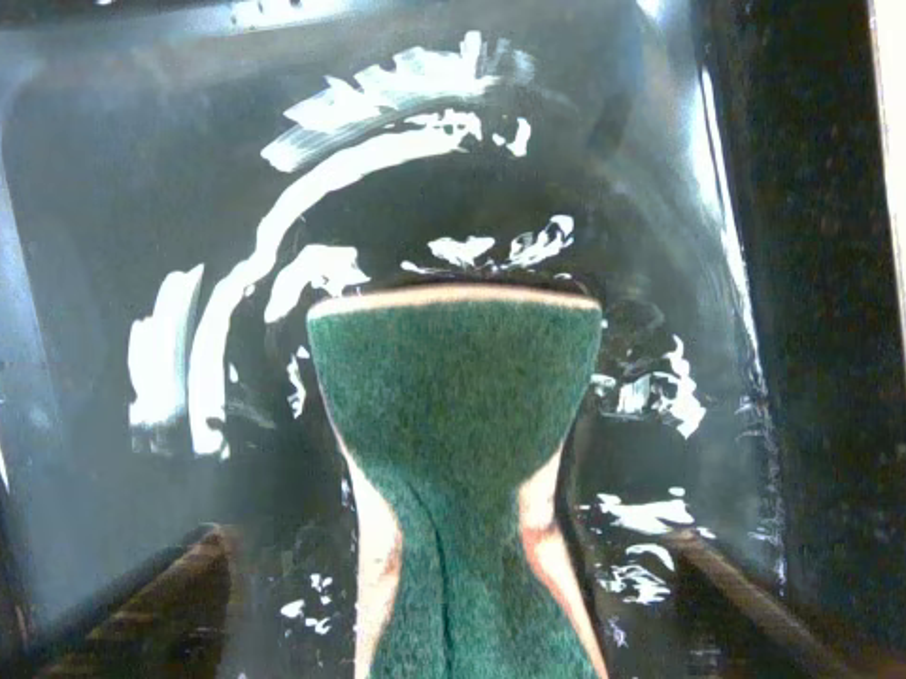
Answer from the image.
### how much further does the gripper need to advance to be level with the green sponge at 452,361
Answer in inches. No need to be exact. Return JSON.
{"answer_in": 1}

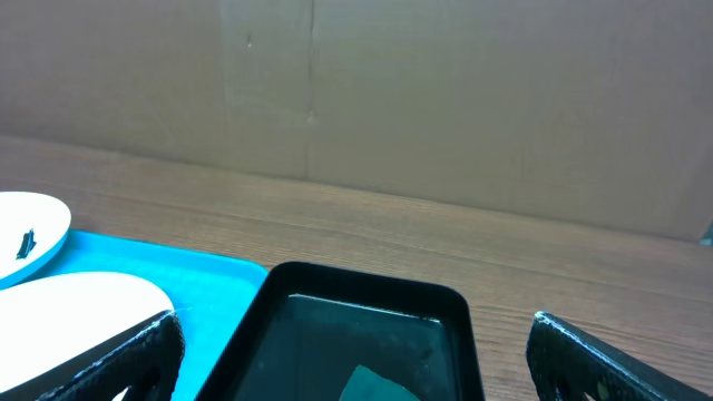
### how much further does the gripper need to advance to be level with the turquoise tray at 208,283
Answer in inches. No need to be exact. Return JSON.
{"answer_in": 9}

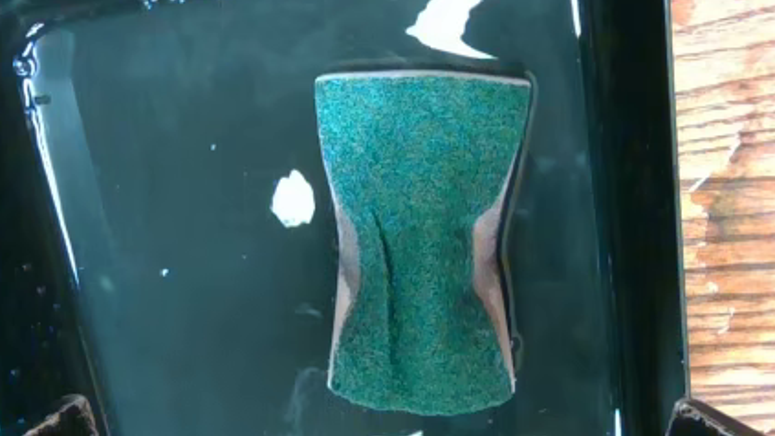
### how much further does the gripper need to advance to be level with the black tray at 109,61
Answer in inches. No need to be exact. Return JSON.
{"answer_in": 4}

